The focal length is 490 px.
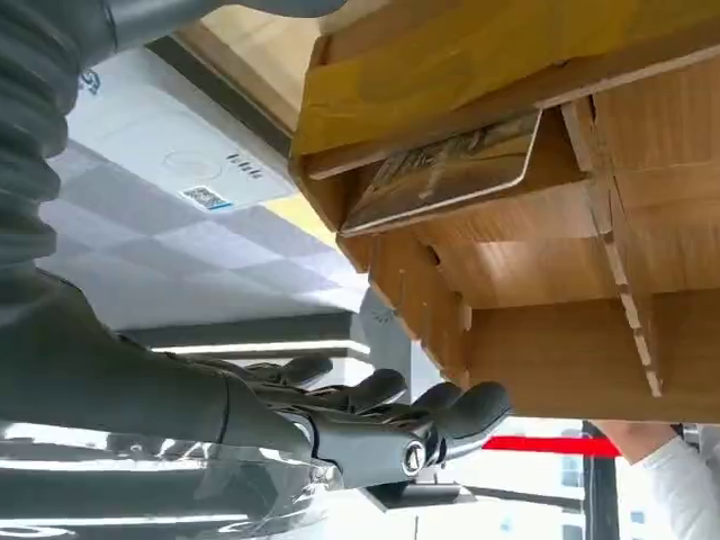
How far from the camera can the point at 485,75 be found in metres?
0.145

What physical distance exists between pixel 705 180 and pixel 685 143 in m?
0.029

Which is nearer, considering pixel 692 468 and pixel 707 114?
pixel 707 114

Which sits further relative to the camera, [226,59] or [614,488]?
[614,488]

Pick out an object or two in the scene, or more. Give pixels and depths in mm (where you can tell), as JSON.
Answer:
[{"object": "card", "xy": [451, 170]}, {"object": "small label", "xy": [201, 196], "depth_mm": 292}]

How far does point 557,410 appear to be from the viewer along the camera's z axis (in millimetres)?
238

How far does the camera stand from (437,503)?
1263mm

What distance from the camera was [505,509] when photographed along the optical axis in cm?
348.3

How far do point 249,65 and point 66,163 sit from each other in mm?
2059

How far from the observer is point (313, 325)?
3.649 m

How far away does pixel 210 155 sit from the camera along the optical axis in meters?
0.251

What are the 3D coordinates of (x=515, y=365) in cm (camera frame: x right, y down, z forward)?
(8.4, 5.1, 25.9)

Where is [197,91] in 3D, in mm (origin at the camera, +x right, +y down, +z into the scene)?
(-71, -78, 217)

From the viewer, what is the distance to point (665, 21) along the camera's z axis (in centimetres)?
11.7

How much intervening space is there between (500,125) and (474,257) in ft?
0.387

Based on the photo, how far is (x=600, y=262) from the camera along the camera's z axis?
22.5cm

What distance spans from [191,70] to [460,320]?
18.7 cm

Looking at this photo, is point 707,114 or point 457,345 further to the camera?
point 457,345
